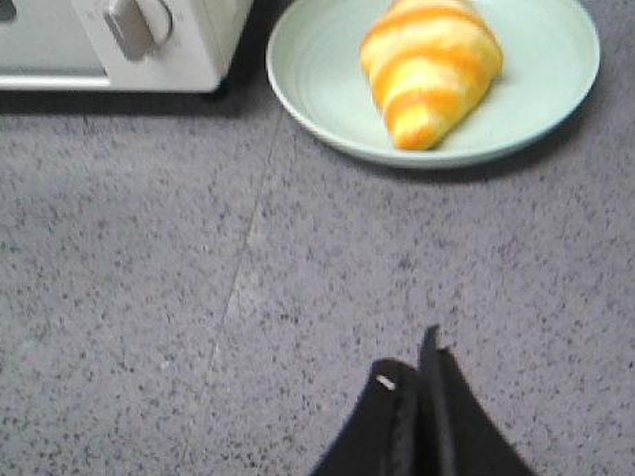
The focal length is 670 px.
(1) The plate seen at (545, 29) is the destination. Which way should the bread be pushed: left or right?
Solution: Right.
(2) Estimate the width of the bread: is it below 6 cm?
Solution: No.
